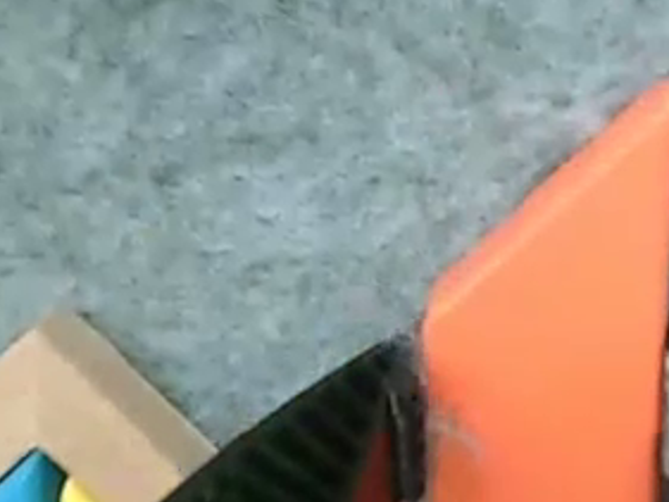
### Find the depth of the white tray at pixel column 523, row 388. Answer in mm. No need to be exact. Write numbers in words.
not visible

### Distance of pixel column 5, row 305 from the lens in mm? No need to be exact. Write numbers in words.
one hundred thirty-one millimetres

### Locate the tray with one point.
column 29, row 379

### In this picture, how far from the camera is pixel column 44, row 422 in mm? No need to be exact. Write numbers in words.
one hundred twenty-four millimetres

